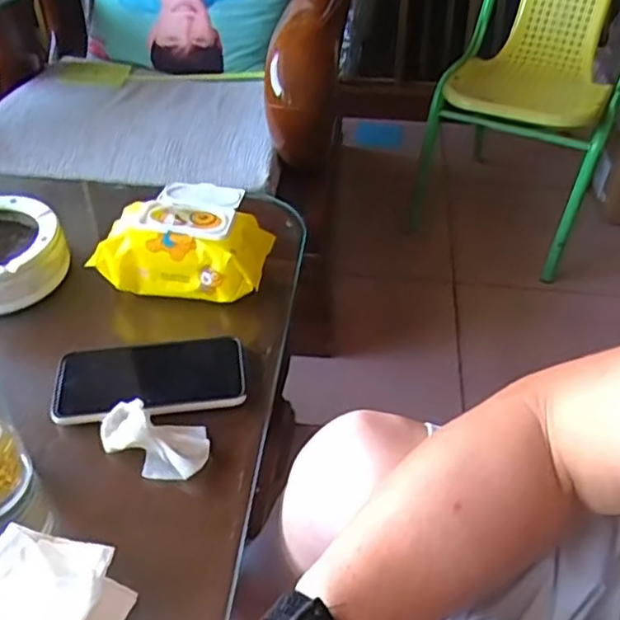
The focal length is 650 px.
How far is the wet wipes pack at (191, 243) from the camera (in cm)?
68.5
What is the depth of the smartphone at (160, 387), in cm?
58.4
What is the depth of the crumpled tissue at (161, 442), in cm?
53.4
